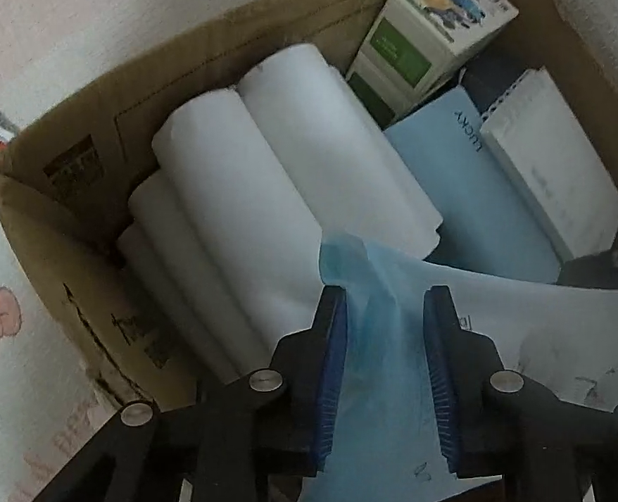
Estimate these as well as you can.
Find the depth of the spot at pixel 79,317. I need it in inches.
3.9 inches
How far back from the lens is the spot at pixel 382,331 in inches?
4.4 inches
What's the range from the camera to the spot at pixel 193,437 in inches?
2.9 inches
How far off is the spot at pixel 345,151 from whoever took this picture in inches?
5.9 inches
What is the direct line distance between the spot at pixel 291,65 and the spot at pixel 324,131 in inches?
1.1 inches
